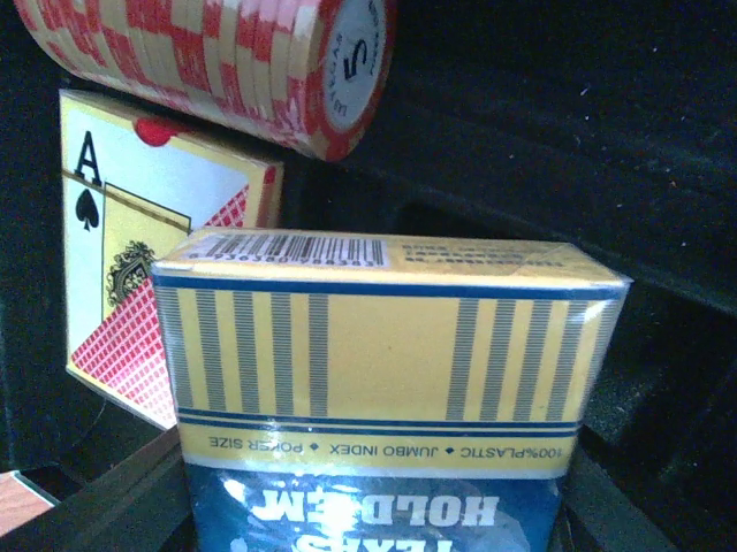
- Which side of the image would the red-white deck seen at (121, 311) move toward on its way to the blue-yellow deck seen at (392, 346), the left or the right?
- Right.
- Is advancing the gripper 2.1 cm too little to take its fingertips up to the red-white deck seen at (121, 311)? Yes or no?
- Yes.
- If the blue-yellow deck seen at (392, 346) stays put, does the red-white deck seen at (121, 311) need a nudge closer to the camera or farther from the camera to meet it?
- Closer.
